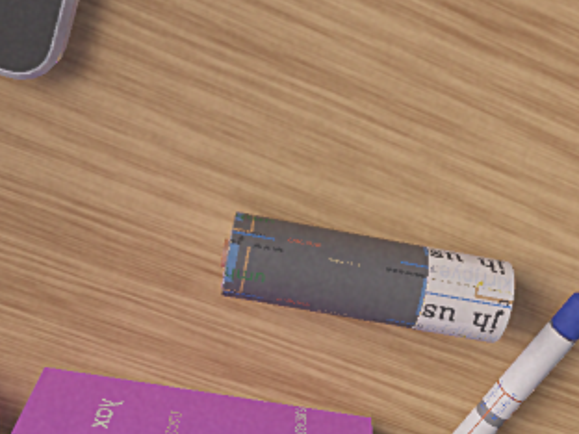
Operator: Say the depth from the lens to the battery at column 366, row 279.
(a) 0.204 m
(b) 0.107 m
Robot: (a) 0.204 m
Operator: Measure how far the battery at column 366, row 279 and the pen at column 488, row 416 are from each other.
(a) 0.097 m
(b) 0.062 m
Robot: (b) 0.062 m
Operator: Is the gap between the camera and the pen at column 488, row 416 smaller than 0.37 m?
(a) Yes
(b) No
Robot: (a) Yes
